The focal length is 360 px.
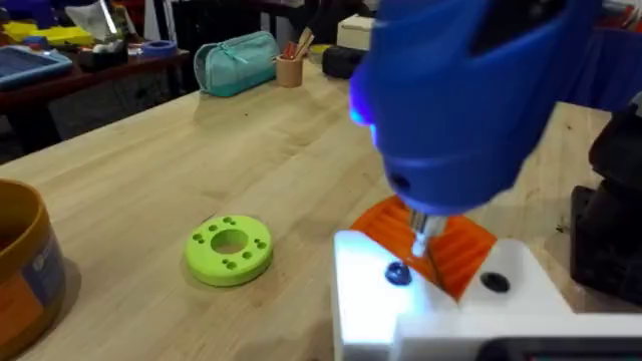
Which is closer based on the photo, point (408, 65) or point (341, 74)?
point (408, 65)

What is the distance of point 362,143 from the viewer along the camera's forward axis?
24.13 inches

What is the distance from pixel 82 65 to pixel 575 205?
4.315ft

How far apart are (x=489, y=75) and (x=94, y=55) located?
1.297 meters

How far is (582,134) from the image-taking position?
2.244 feet

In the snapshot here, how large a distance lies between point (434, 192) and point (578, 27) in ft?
0.182

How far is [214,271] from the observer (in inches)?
13.51

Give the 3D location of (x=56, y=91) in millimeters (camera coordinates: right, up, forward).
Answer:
(-750, 266, 1048)

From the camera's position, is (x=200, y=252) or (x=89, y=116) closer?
(x=200, y=252)

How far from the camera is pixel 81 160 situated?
0.526 m

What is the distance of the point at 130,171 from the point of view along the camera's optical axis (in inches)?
20.03

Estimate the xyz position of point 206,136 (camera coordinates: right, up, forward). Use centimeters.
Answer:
(-18.6, 7.9, 60.7)

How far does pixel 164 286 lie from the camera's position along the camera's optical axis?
0.350 meters

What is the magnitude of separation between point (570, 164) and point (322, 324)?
50.5cm

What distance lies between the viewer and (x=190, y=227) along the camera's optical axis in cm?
42.1

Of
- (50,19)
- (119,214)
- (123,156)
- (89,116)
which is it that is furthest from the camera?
(89,116)

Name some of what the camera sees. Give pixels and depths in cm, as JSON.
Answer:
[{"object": "bucket", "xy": [20, 262], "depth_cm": 26.7}]

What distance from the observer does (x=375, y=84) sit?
108 millimetres
